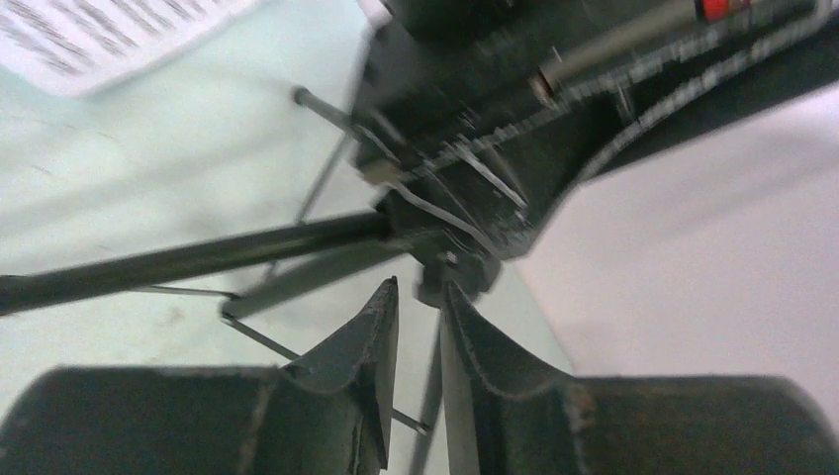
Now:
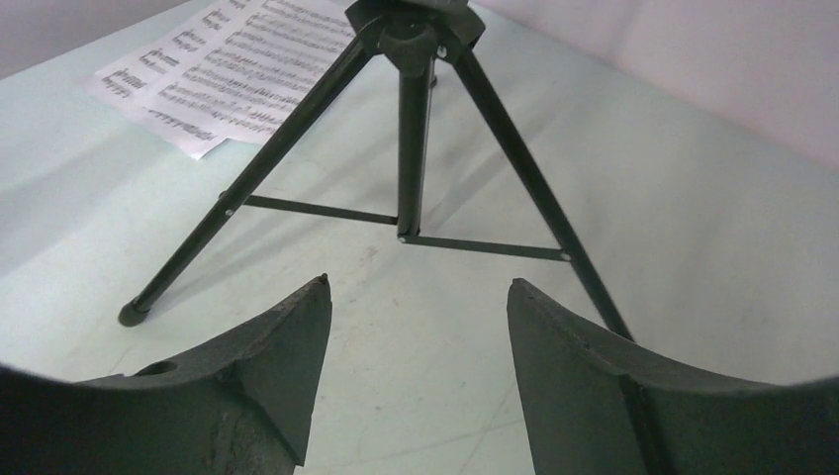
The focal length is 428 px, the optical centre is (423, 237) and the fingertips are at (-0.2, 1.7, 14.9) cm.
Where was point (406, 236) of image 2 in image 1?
[231, 319]
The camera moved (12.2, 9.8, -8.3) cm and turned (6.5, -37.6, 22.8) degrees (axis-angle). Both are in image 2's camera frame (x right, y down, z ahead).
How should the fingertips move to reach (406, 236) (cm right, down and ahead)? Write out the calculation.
Same point in image 1: (231, 319)
Lens distortion: small
With the camera's turn undone = (231, 319) rotated by (-6.5, 37.6, -22.8) degrees = (574, 379)
Shift in x = 574 − 406 = 168 px
Pixels from centre = 574 − 423 = 151 px
Depth = (focal length × move right − pixels from centre × move ahead) ÷ shift = (428 × 12.2 − 151 × (-8.3)) ÷ 168 = (5221.6 − (-1253.3)) ÷ 168 = 6474.9 ÷ 168 = 38.5 cm
Right of the camera = (x − centre x) × depth ÷ focal length = (406 − 423) × 38.5 ÷ 428 = -1.5 cm
Down from the camera = (y − centre y) × depth ÷ focal length = (236 − 237) × 38.5 ÷ 428 = -0.1 cm
Offset = (right, down, depth) − fingertips = (-1.5, -0.1, 38.5) − (-0.2, 1.7, 14.9) = (-1.3, -1.8, 23.6) cm
Would the fingertips close on that exact spot? no
